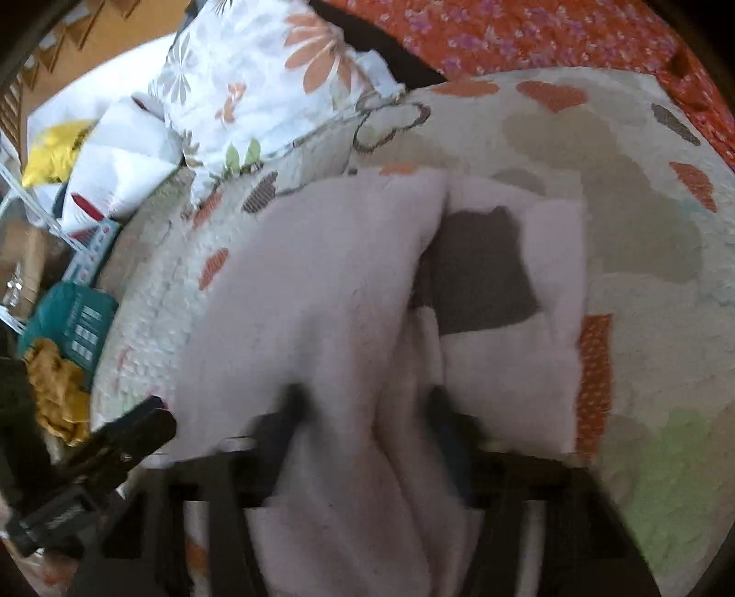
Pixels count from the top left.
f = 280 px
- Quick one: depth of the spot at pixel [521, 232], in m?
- roughly 0.133 meters
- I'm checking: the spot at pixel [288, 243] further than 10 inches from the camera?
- no
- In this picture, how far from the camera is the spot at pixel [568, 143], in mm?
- roughly 157 millimeters
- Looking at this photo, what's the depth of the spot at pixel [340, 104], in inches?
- roughly 12.3 inches
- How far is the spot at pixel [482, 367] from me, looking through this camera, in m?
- roughly 0.109 meters
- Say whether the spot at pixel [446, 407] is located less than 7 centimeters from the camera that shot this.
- no
